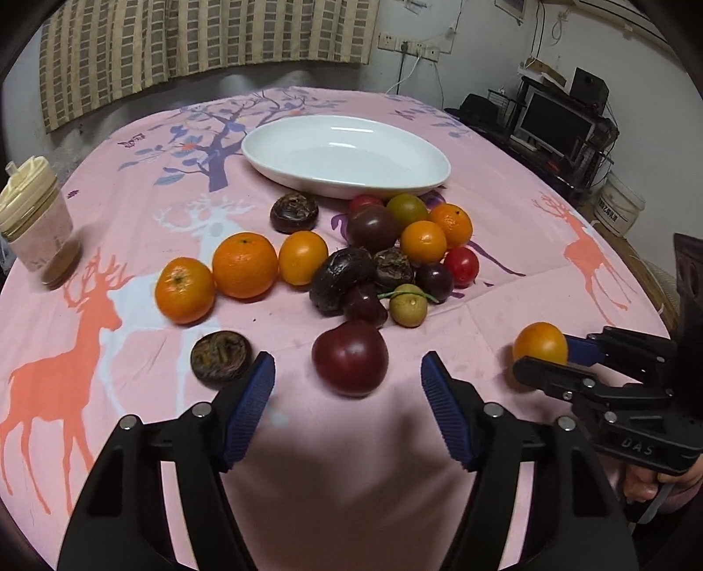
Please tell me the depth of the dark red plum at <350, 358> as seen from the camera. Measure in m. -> 0.124 m.
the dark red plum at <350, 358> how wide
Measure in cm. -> 3.7 cm.
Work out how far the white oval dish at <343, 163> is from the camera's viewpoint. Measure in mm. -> 310 mm.
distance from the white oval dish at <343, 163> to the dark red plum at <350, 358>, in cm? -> 26.5 cm.
